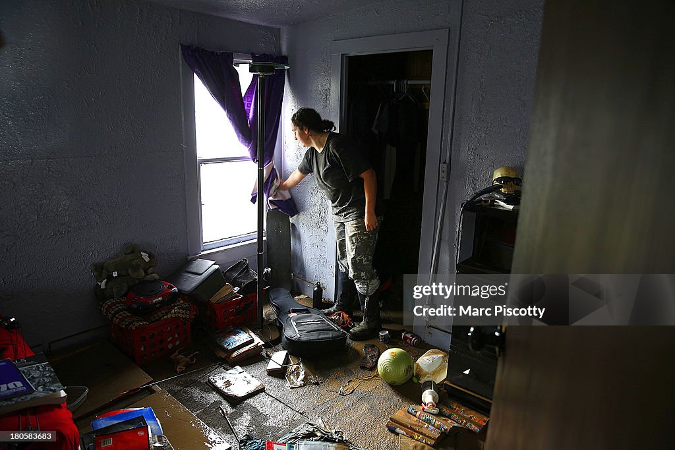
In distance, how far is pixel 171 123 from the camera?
340 cm

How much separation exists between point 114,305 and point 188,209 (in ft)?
2.92

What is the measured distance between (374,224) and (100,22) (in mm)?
2188

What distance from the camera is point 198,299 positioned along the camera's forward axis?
345 centimetres

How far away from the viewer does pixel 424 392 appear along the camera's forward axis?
2.79 m

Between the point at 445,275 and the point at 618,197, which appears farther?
the point at 445,275

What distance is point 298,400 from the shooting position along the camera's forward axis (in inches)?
112

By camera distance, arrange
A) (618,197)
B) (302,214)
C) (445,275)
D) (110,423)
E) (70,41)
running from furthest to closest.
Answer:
(302,214) → (445,275) → (70,41) → (110,423) → (618,197)

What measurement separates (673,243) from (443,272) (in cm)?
272

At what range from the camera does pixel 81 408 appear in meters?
2.59

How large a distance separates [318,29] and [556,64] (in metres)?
3.31

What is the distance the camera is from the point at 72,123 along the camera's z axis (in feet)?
9.52

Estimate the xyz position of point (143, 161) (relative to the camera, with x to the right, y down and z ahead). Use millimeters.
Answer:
(-1358, -447, 3289)

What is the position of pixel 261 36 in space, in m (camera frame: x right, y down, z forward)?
(-0.63, -1.55, 3.87)

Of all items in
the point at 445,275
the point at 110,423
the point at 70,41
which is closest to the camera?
the point at 110,423

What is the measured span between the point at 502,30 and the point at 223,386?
272cm

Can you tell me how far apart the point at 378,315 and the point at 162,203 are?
1833 millimetres

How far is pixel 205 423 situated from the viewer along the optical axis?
8.42 ft

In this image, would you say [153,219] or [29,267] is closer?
[29,267]

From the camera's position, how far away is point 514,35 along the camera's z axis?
107 inches

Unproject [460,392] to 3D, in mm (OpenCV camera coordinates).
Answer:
(737, 1004, 2818)

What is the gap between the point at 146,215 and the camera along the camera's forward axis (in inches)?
133
